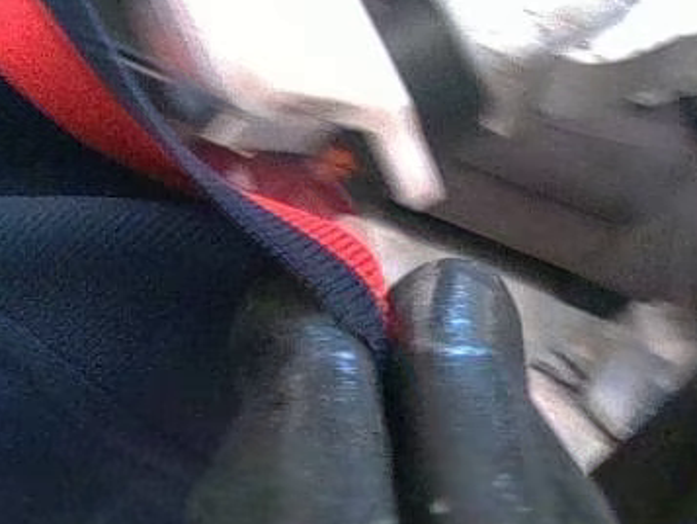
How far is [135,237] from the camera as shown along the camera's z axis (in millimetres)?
99

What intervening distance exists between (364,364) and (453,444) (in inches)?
0.51

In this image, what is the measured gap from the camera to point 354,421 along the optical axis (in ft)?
0.21

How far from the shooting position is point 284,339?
0.243 ft

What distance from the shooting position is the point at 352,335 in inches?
3.01

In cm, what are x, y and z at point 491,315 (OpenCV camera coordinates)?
(1.4, 0.5, 8.0)

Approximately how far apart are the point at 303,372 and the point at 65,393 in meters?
0.05

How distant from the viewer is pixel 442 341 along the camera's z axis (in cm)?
7.3

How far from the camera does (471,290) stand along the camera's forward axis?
0.08 m

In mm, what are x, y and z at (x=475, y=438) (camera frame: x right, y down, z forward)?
(10, 14, 63)

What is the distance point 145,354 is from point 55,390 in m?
0.01

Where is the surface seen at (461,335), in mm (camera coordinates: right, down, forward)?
(10, 7, 74)

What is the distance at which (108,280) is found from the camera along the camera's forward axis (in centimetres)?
9.9

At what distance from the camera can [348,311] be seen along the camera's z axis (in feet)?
0.26

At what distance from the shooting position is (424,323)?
76 mm

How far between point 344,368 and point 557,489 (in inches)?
0.80
